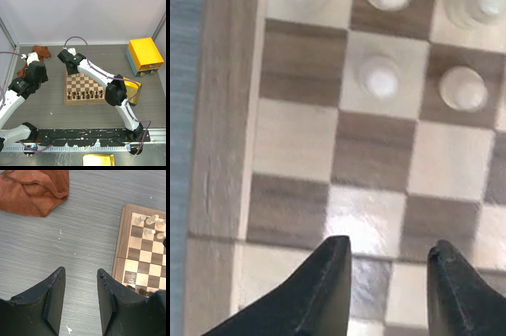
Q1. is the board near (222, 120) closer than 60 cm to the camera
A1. Yes.

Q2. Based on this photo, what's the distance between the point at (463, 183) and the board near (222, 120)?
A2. About 9.7 cm.

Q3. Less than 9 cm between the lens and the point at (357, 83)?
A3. No.

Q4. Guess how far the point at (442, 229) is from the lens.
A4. About 23.7 cm.

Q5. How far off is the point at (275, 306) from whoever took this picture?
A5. About 9.7 cm.

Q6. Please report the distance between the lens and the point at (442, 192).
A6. About 23.3 cm.

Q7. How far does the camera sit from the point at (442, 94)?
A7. About 22.0 cm.

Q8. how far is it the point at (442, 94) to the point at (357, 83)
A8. About 3.3 cm.

